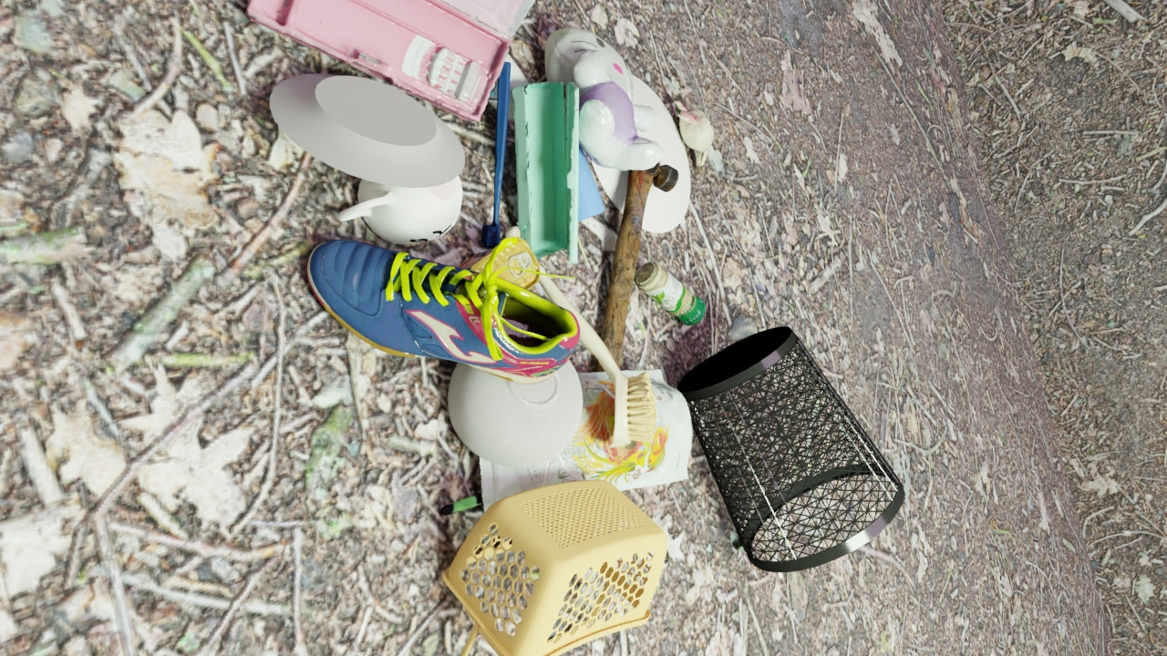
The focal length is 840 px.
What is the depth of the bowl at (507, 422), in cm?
80.3
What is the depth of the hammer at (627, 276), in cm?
101.0
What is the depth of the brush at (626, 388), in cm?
87.2
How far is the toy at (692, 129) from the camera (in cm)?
120.6
